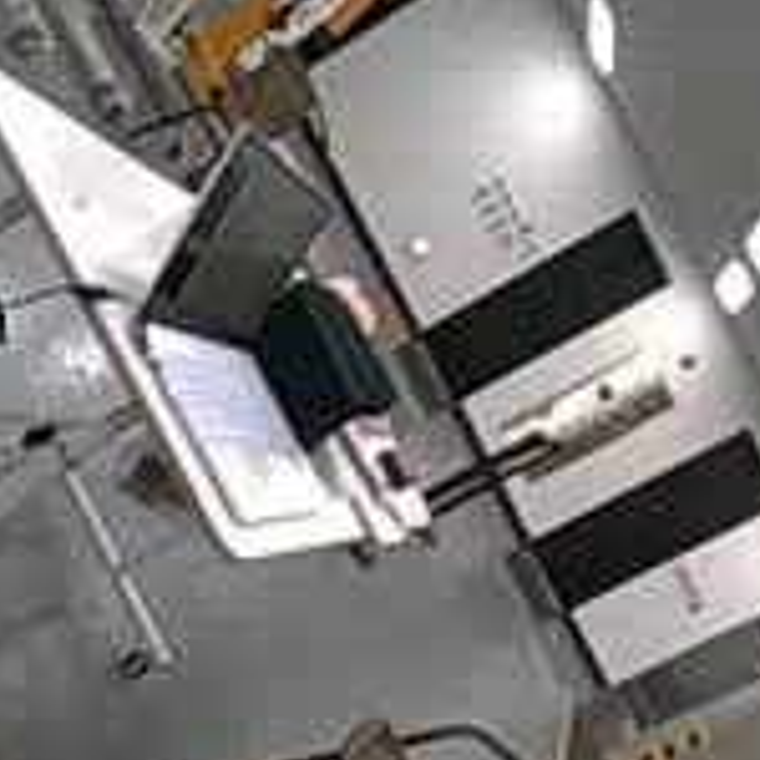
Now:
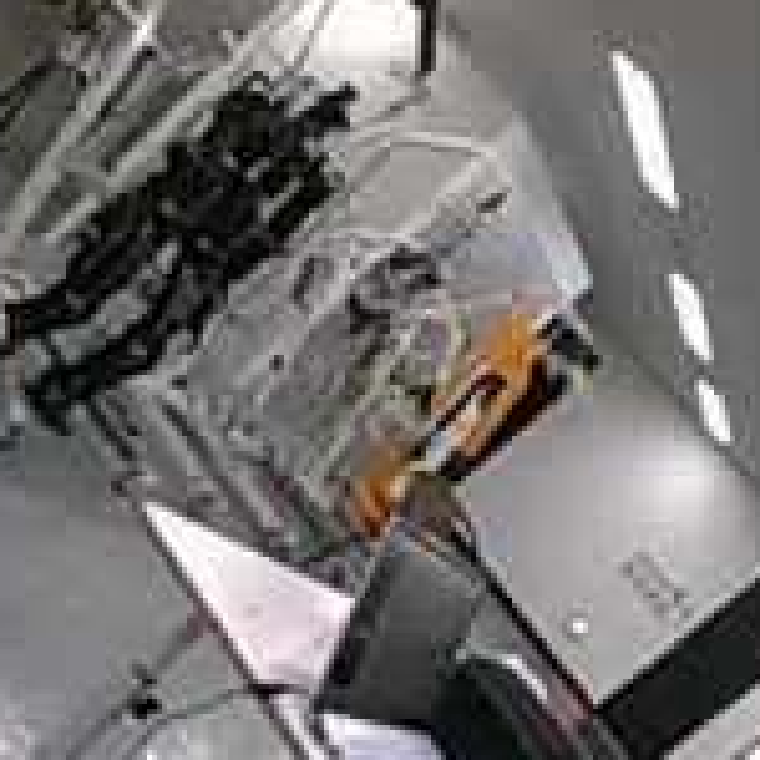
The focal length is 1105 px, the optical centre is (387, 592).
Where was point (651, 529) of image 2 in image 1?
[510, 154]
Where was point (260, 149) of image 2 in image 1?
out of view
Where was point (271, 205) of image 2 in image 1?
out of view
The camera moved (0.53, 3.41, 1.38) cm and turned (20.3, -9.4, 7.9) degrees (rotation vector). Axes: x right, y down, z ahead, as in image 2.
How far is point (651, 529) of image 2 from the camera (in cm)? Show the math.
Same point in image 1: (510, 154)
Lens distortion: small
With the camera's turn undone = (510, 154) rotated by (-20.3, 9.4, -7.9) degrees = (650, 536)
Shift in y = 536 - 529 = 7 px, too small to triangulate
Depth ≈ 766.0 cm
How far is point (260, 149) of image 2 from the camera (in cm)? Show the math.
Same point in image 1: out of view, so can't triangulate
Depth ≈ 317.1 cm
